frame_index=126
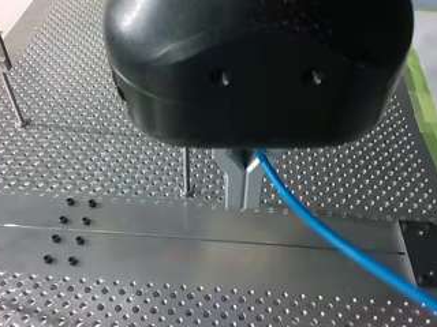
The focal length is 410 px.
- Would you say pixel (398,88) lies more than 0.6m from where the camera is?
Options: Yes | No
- Yes
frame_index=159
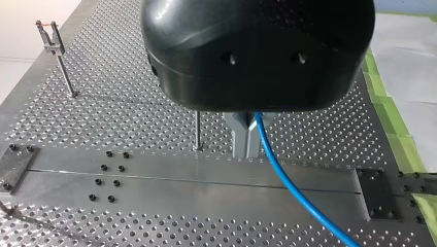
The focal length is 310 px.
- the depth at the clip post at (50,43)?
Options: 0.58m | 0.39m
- 0.58m
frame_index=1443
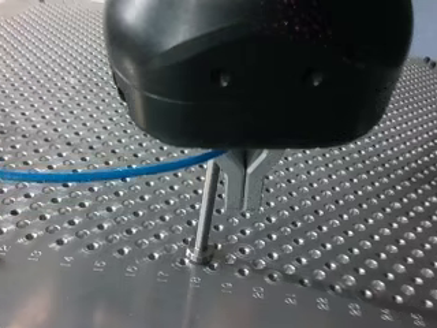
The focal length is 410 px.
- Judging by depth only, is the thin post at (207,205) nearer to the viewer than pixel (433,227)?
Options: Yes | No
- Yes
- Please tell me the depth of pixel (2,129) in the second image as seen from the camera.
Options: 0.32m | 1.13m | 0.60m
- 0.60m
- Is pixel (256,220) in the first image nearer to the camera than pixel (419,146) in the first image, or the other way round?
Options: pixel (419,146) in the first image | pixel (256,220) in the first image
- pixel (256,220) in the first image
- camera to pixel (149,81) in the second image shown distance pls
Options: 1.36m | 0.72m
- 0.72m
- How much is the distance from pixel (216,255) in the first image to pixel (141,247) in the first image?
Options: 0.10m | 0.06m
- 0.10m
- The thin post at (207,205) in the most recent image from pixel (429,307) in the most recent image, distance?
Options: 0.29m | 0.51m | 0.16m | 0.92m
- 0.16m
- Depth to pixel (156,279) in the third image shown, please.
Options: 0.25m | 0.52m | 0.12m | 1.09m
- 0.25m
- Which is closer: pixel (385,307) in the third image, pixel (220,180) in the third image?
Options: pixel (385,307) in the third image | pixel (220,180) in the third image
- pixel (385,307) in the third image
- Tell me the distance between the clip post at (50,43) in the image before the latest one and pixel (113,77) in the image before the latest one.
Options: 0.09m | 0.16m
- 0.16m
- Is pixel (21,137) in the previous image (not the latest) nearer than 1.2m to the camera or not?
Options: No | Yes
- Yes
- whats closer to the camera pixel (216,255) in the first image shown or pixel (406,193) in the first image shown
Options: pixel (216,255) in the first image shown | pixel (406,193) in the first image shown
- pixel (216,255) in the first image shown
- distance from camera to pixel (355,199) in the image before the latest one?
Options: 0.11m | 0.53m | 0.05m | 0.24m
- 0.53m
